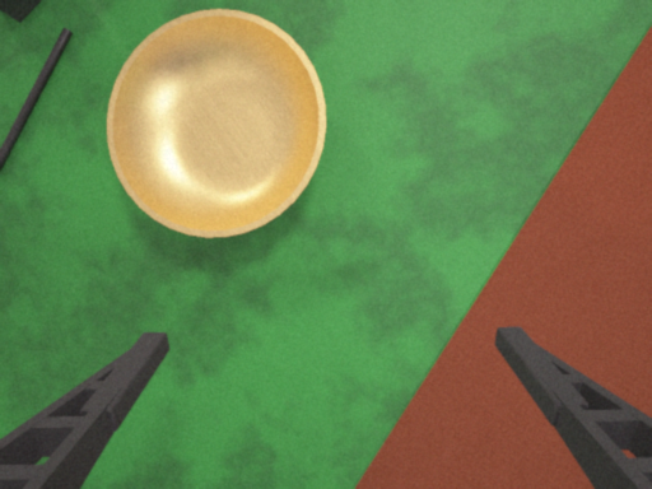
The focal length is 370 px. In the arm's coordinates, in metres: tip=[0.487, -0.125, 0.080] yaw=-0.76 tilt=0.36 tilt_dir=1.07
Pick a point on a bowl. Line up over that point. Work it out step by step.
Bowl: pixel (215, 122)
Where the gripper would land: (343, 303)
Offset right in the image ≈ -0.064 m
Offset up in the image ≈ 0.095 m
Image right, in the arm's axes = (cos(yaw), sin(yaw)) = (cos(-0.76), sin(-0.76)) = (0.725, -0.689)
Image up, in the arm's axes = (-sin(yaw), cos(yaw)) = (0.689, 0.725)
Move = offset right * image right + offset up * image up = -0.064 * (0.725, -0.689) + 0.095 * (0.689, 0.725) = (0.019, 0.113) m
New position = tip + move = (0.487, -0.125) + (0.019, 0.113) = (0.506, -0.012) m
Length of the move = sqrt(0.019^2 + 0.113^2) = 0.115 m
Lined up already (within 0.02 m)? 0.115 >= 0.02, so no
